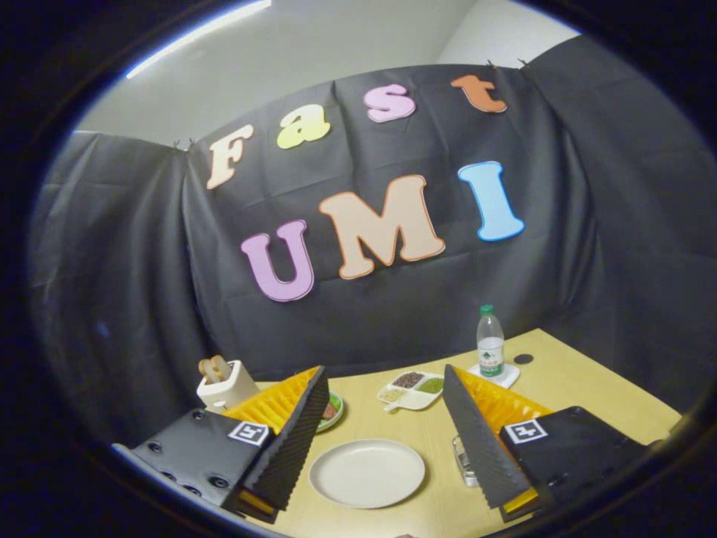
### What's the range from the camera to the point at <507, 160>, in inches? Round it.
About 25 inches from the camera.

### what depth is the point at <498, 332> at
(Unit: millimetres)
Maybe 446 millimetres.

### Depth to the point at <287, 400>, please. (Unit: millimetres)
About 99 millimetres from the camera.

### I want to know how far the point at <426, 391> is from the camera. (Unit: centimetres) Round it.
I'd estimate 53 centimetres.

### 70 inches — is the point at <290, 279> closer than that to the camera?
Yes.

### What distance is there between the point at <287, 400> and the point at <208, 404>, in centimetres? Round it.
Best guess: 61 centimetres.

